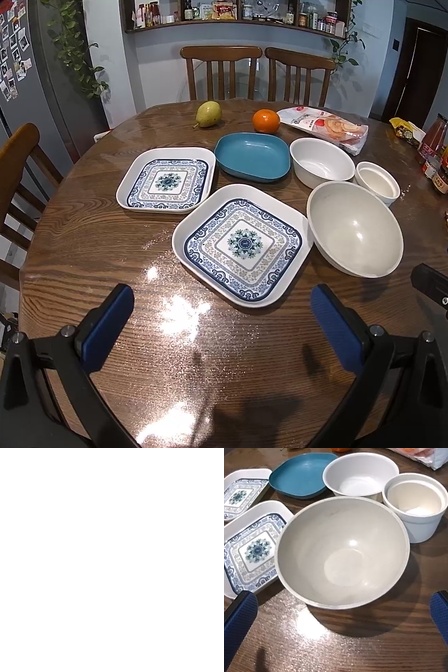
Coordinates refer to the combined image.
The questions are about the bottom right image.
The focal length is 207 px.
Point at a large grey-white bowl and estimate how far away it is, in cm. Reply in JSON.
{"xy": [342, 550], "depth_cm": 26.2}
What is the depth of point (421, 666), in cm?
16.8
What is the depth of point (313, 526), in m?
0.256
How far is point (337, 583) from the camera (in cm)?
23.9
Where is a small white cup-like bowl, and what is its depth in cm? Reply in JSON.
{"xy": [416, 505], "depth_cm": 28.7}
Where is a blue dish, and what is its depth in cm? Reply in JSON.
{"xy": [300, 475], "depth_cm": 39.4}
